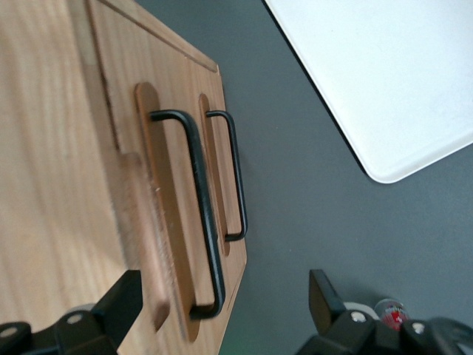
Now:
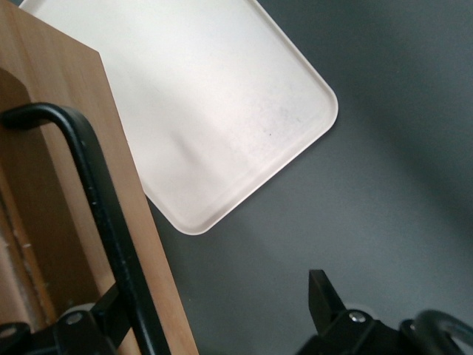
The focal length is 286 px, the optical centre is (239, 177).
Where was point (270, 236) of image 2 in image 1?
[449, 193]
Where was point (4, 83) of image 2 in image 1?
out of view
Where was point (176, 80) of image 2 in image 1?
[402, 44]
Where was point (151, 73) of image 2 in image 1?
[380, 35]
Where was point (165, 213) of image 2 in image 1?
[359, 161]
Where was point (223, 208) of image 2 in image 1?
[414, 163]
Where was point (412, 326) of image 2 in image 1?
on the gripper
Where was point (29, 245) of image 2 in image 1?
moved
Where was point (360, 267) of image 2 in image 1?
out of view
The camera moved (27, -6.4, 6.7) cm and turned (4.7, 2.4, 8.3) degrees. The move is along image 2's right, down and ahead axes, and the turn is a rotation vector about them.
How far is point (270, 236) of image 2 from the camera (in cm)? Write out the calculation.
Match in image 1: (449, 193)
Lens distortion: small
Corrected for the turn = (449, 193) rotated by (-4.7, -2.4, -8.3) degrees = (434, 187)
Parallax in x = 434 - 270 = 164 px
Pixels from centre = 434 - 239 = 195 px
Depth = (focal length × move right - pixels from centre × move ahead) / parallax = (286 × 27 - 195 × 6.7) / 164 = (7722 - 1306.5) / 164 = 6415.5 / 164 = 39.1 cm
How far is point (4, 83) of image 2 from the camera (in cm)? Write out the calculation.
Match in image 1: out of view, so can't triangulate
Depth by eye ≈ 12.4 cm
